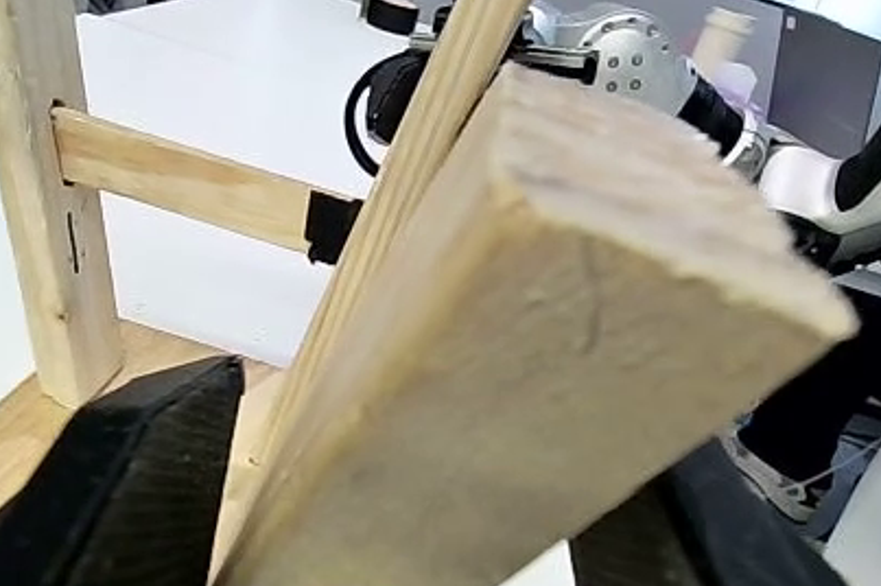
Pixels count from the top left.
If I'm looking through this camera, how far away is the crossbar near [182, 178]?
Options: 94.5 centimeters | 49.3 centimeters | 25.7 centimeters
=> 25.7 centimeters
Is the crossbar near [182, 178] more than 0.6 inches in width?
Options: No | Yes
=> Yes
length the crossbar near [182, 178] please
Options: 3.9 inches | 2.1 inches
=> 3.9 inches
